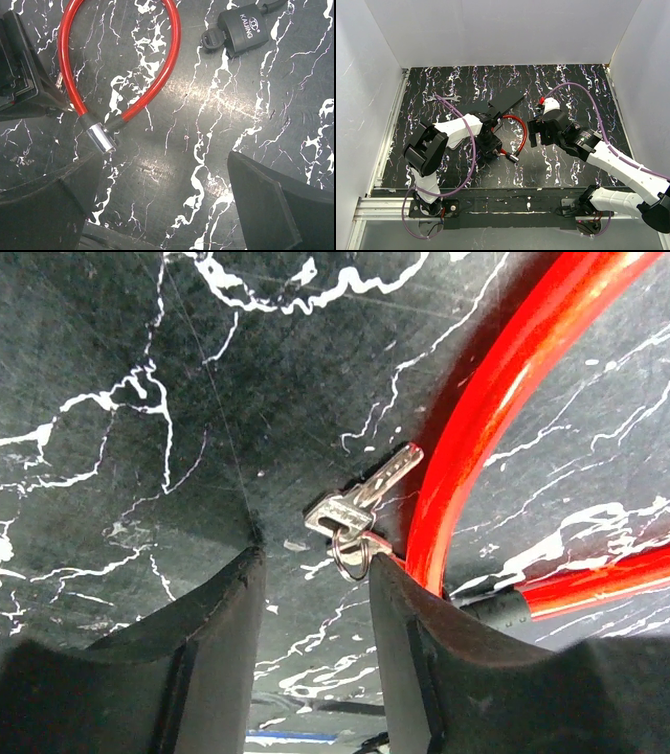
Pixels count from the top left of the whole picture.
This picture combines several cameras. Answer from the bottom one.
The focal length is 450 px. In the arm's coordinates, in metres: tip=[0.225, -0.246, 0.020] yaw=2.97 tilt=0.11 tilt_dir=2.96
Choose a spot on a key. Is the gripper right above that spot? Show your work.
Key: at (362, 502)
Where the gripper would land: (312, 548)
Error right in the picture ~ 0.015 m
Error up in the picture ~ 0.024 m
Picture right, in the arm's axes = (cos(yaw), sin(yaw)) = (cos(2.97), sin(2.97)) = (-0.985, 0.171)
Picture up, in the arm's axes = (-sin(yaw), cos(yaw)) = (-0.171, -0.985)
Move = error right * picture right + error up * picture up = 0.015 * (-0.985, 0.171) + 0.024 * (-0.171, -0.985) = (-0.019, -0.021) m
Target = tip + move = (0.225, -0.246) + (-0.019, -0.021) = (0.206, -0.267) m
Distance to move = sqrt((-0.019)**2 + (-0.021)**2) = 0.028 m
Lined up (within 0.02 m)? 0.028 >= 0.02, so no
